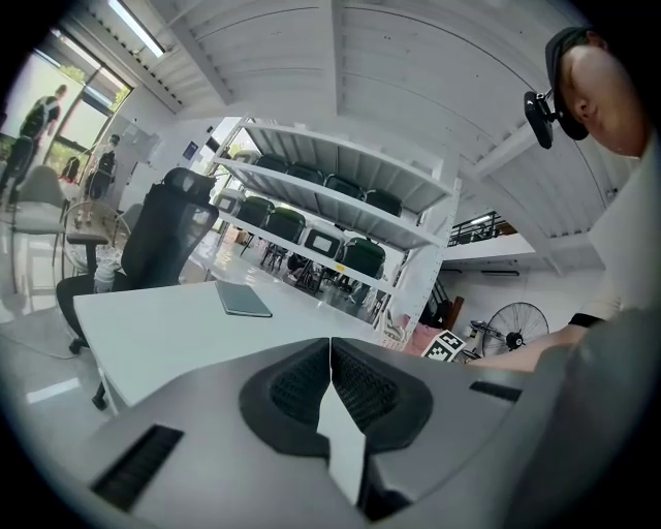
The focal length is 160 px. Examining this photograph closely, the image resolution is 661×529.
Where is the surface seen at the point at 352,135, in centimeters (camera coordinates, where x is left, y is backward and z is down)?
(-28.7, -171.2, -164.9)

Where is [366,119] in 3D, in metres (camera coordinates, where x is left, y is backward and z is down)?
(-0.466, -1.614, -1.881)

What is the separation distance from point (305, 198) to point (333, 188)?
33.9cm

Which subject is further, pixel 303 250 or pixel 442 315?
pixel 442 315

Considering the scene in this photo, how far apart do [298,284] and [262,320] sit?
335.9 centimetres

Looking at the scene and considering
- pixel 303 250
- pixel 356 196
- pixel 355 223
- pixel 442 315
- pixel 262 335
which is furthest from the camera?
pixel 442 315

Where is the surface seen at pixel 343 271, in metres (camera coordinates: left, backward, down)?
(-0.082, -1.002, 0.058)

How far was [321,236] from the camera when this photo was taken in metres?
1.174

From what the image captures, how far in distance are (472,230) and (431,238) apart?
5281 mm

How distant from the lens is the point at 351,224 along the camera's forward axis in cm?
156.4

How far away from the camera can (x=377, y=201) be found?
1149 mm

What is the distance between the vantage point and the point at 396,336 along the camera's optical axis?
503 millimetres

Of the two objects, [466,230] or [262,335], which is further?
[466,230]

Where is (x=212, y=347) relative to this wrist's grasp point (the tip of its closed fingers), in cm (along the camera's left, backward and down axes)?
(26.0, -15.4, 12.9)

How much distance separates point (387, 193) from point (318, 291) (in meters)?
3.318

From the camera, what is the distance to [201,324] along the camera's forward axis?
0.306m

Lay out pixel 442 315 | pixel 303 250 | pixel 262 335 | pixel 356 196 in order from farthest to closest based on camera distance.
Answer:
pixel 442 315 > pixel 356 196 > pixel 303 250 > pixel 262 335

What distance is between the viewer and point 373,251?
1145 millimetres

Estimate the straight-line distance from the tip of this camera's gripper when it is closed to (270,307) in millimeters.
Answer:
554

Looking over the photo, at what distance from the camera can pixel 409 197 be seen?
4.628 ft

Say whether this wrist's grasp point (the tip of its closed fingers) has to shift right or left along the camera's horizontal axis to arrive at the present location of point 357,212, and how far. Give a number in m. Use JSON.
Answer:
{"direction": "right", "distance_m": 0.204}

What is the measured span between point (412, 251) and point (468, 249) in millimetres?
4072

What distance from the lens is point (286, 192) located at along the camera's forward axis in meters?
1.420

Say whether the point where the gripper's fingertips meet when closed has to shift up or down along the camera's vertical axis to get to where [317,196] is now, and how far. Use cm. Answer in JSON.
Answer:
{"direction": "up", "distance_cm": 58.6}

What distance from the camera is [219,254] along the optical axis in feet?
4.841

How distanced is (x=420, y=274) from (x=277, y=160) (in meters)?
1.597

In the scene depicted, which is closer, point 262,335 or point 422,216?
point 262,335
